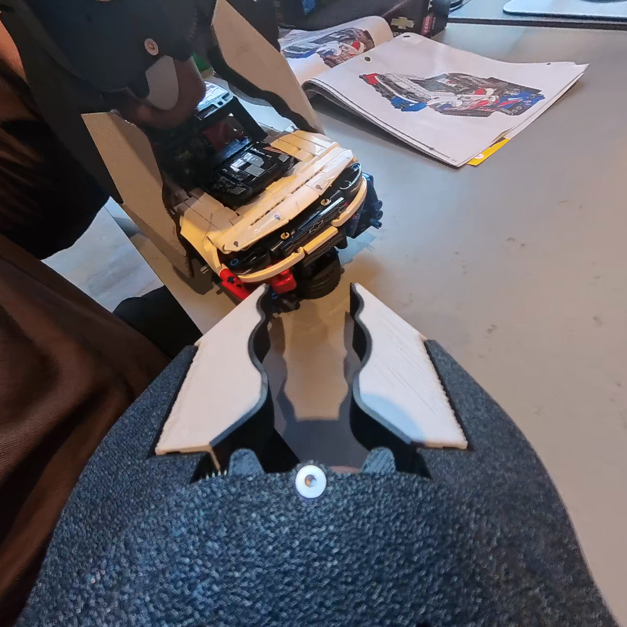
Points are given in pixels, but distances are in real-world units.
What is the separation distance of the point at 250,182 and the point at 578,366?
216mm

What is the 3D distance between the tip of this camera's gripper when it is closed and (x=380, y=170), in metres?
0.181

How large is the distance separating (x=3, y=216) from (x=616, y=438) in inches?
17.85

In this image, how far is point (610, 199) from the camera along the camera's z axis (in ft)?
0.638

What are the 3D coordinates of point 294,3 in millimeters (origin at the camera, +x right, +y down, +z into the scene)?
(-37, -596, 506)

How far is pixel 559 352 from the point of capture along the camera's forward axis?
14.9cm

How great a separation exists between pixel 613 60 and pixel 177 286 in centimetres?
51.1

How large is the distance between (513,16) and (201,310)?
2.001 ft

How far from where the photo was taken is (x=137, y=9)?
0.120m

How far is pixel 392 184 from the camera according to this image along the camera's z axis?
0.249m

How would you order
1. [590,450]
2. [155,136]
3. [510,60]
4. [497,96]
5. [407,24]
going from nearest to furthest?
[590,450]
[155,136]
[497,96]
[510,60]
[407,24]

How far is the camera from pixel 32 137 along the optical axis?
20.0 centimetres

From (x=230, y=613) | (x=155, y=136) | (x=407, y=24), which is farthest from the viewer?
(x=407, y=24)

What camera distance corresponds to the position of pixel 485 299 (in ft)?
0.568

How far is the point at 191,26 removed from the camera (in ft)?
0.436

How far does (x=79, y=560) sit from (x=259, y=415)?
3.9cm

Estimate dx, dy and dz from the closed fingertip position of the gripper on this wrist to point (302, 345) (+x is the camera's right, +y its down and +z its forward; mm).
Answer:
(-7, 36, 28)

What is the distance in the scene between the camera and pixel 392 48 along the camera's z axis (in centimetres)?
36.8

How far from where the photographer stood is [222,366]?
8.3 centimetres

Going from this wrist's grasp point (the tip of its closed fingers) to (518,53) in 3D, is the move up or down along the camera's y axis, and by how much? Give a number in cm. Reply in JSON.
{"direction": "up", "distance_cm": 31.3}

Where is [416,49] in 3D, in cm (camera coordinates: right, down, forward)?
(14.1, -36.0, 35.8)

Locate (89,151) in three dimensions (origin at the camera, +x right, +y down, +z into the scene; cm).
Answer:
(-11.3, -8.2, 13.3)

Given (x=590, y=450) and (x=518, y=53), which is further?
(x=518, y=53)

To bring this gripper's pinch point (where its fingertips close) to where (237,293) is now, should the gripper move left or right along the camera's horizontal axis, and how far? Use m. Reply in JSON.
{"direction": "left", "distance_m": 0.046}

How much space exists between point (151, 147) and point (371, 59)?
37.5cm

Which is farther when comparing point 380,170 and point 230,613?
point 380,170

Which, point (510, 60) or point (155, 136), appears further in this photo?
point (510, 60)
